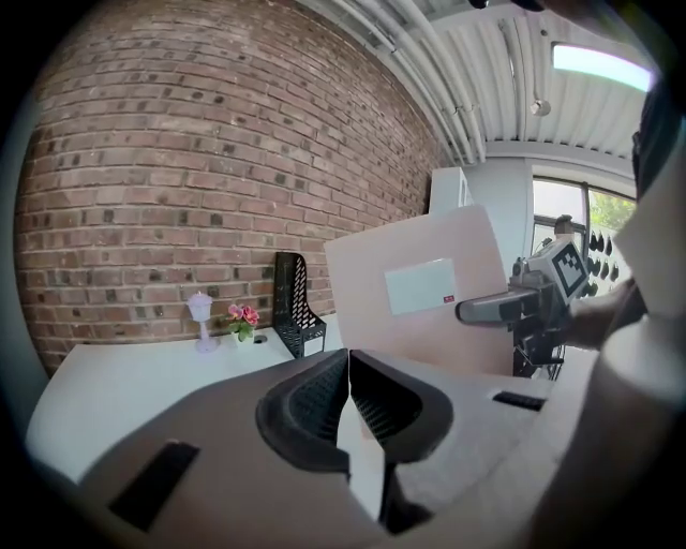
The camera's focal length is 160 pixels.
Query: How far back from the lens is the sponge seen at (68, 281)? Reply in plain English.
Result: I can't find the sponge in this picture.
Query: Quick one: depth of the spot at pixel (215, 366)? Reply in plain English.
Result: The depth is 350 mm.
Query: Looking at this photo, what's the depth of the spot at pixel (302, 351)? Reply in plain English.
Result: Looks like 431 mm.
Query: How far does the folder seen at (418, 291) lie from the point of view of this shot? Reply in plain English.
Result: Its depth is about 194 mm.
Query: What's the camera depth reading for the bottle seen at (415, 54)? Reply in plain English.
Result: This image doesn't seem to have a bottle in it.
